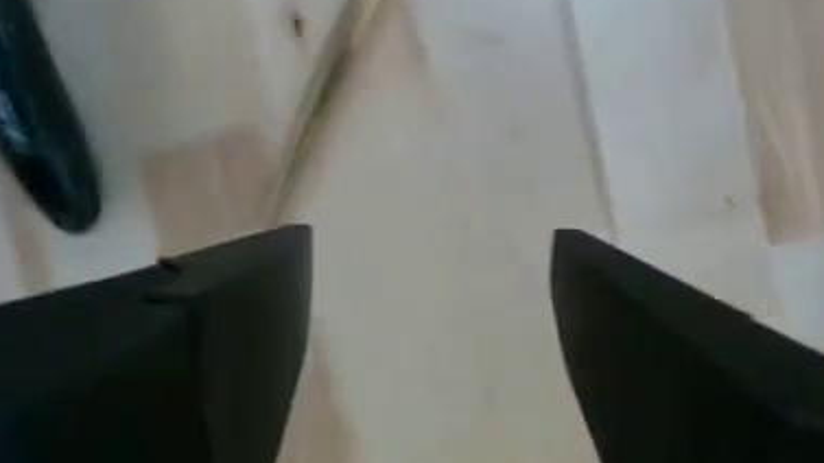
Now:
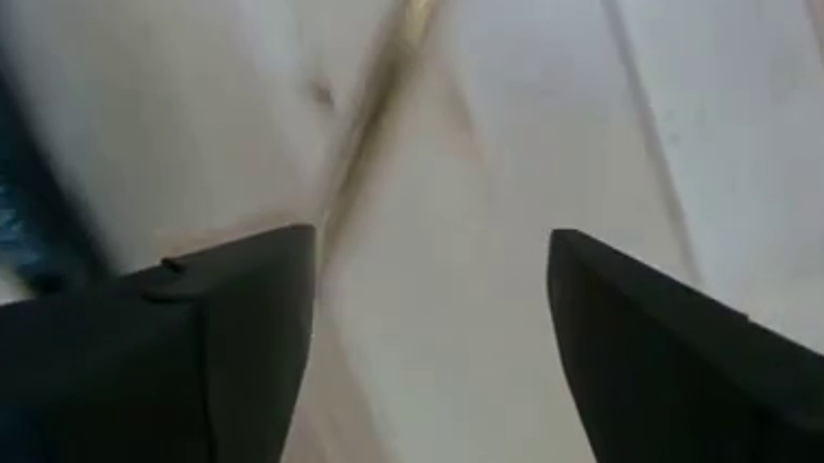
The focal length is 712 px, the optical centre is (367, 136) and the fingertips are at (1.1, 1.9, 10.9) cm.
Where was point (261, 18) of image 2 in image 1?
out of view
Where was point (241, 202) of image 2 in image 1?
[218, 115]
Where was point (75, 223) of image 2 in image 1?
[62, 113]
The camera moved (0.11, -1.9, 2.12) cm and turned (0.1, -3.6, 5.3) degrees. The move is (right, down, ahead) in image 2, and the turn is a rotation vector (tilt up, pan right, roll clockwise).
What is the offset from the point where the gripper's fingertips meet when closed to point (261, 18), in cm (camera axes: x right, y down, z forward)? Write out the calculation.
In image 1: out of view, so can't triangulate
Estimated depth ≈ 17.7 cm
Right of the camera = (x - centre x) · depth / focal length = (261 - 367) · 17.7 / 712 = -2.6 cm
Down from the camera = (y - centre y) · depth / focal length = (18 - 136) · 17.7 / 712 = -2.9 cm
Offset = (right, down, depth) - fingertips = (-2.6, -2.9, 17.7) - (1.1, 1.9, 10.9) = (-3.7, -4.8, 6.8) cm
Between the fingers? no
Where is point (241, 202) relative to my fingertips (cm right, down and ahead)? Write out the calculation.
In image 1: (218, 115)
Lens distortion: small
Without the rotation = (218, 115) rotated by (-0.1, 3.6, -5.3) degrees = (263, 128)
Shift in y = 128 - 202 = -74 px
Pixels from centre = 128 - 136 = -8 px
Depth = (focal length · move down - pixels from centre · move ahead) / shift = (712 · (-1.9) - (-8) · 2.12) / (-74) = (-1352.8 - (-16.96)) / (-74) = -1335.84 / (-74) = 18.1 cm
Right of the camera = (x - centre x) · depth / focal length = (241 - 367) · 18.1 / 712 = -3.2 cm
Down from the camera = (y - centre y) · depth / focal length = (202 - 136) · 18.1 / 712 = 1.7 cm
Offset = (right, down, depth) - fingertips = (-3.2, 1.7, 18.1) - (1.1, 1.9, 10.9) = (-4.3, -0.2, 7.2) cm
Between the fingers? no
